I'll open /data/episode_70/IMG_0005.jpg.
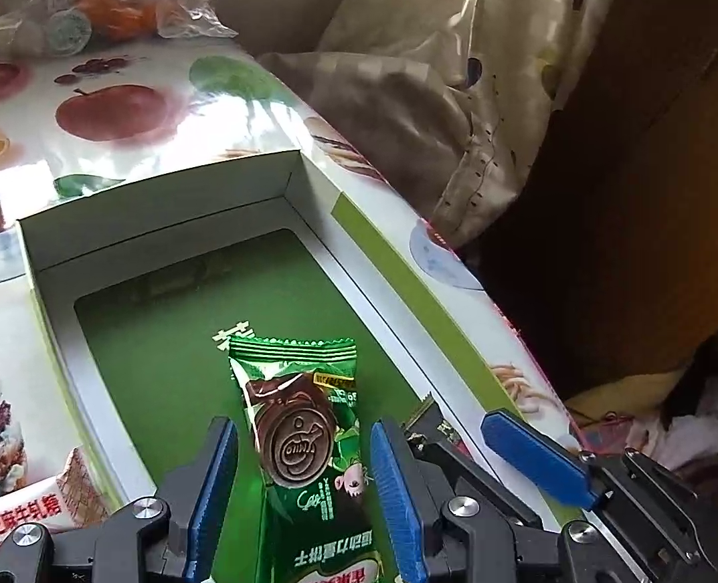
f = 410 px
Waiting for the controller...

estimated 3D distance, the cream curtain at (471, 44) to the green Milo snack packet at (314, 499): 52.6 cm
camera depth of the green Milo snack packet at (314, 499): 12.5 cm
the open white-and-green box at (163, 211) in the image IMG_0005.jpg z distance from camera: 17.6 cm
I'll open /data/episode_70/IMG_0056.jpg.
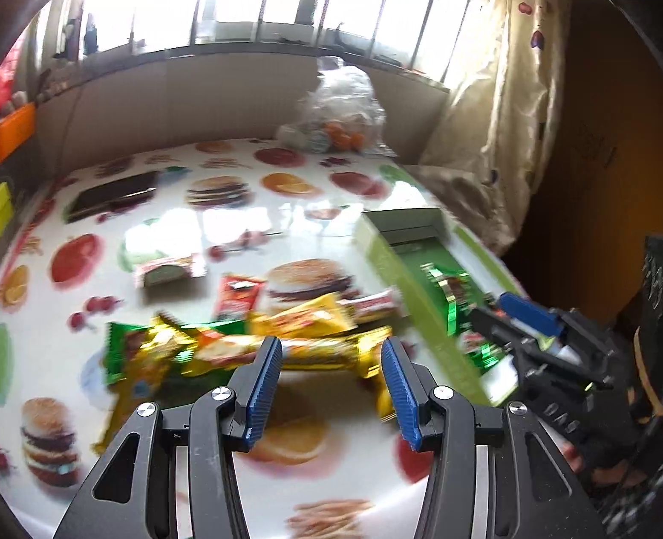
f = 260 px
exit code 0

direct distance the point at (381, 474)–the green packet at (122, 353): 21.5 cm
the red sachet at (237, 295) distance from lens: 20.8 cm
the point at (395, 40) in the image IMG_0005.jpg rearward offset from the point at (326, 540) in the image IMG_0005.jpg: 43.9 cm
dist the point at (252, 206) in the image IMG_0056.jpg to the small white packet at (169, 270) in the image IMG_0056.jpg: 14.8 cm
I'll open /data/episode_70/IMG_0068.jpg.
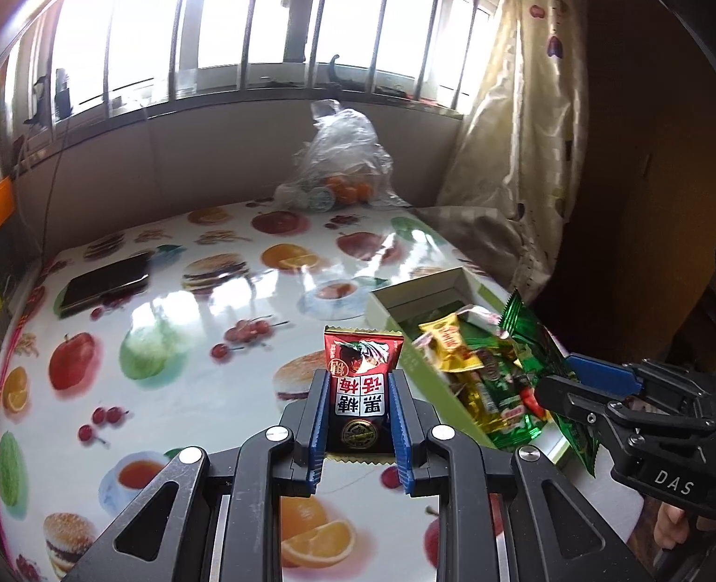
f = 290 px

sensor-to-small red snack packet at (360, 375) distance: 11.7 cm
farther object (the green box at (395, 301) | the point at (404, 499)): the green box at (395, 301)
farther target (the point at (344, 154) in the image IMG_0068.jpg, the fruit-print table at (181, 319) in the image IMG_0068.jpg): the point at (344, 154) in the image IMG_0068.jpg
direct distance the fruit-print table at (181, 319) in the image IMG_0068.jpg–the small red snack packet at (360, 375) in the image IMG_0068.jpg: 25.0 cm
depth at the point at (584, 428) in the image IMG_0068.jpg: 11.1 cm
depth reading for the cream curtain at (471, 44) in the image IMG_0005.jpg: 44.4 cm
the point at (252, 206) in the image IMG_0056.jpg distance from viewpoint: 32.3 cm
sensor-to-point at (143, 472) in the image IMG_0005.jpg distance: 12.1 cm
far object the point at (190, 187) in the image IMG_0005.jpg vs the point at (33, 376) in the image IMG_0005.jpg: the point at (190, 187) in the image IMG_0005.jpg
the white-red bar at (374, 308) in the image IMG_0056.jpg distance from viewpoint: 22.3 cm
